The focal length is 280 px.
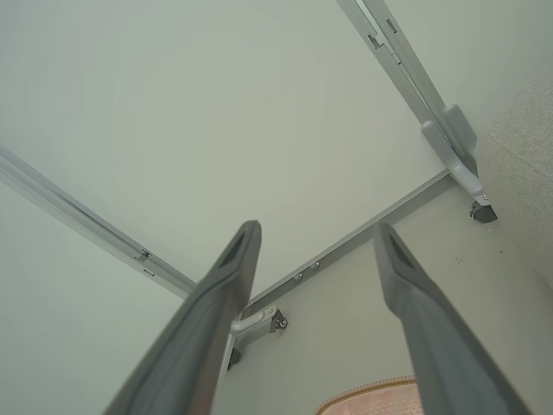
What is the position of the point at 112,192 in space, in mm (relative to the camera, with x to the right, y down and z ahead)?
(-512, -48, 936)

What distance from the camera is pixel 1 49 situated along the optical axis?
0.75m

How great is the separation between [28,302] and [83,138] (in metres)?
0.45

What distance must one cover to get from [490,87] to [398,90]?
227mm

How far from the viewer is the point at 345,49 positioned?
0.66m

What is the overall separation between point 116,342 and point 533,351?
921 mm

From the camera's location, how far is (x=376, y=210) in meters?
0.86

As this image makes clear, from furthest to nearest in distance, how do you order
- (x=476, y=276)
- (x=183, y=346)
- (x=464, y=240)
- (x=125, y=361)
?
(x=125, y=361)
(x=464, y=240)
(x=476, y=276)
(x=183, y=346)

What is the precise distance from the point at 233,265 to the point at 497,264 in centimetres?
68.2

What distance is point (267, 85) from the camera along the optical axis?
0.72 m

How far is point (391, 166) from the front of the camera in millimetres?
786

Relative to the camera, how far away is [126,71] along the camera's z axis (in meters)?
0.74

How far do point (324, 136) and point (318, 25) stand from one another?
0.870 ft

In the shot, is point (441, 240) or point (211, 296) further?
point (441, 240)

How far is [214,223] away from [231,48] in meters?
0.53

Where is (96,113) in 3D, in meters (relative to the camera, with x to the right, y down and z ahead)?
(-0.487, -0.256, 0.807)

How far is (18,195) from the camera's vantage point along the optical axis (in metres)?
0.83

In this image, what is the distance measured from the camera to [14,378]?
1.963 ft

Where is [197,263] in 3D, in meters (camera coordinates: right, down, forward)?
(-0.282, 0.205, 1.060)

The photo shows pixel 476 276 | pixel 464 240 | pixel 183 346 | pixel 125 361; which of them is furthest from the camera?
pixel 125 361

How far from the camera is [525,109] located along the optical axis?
0.32 metres

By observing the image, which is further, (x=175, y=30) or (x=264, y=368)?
(x=264, y=368)

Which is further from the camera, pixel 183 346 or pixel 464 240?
pixel 464 240
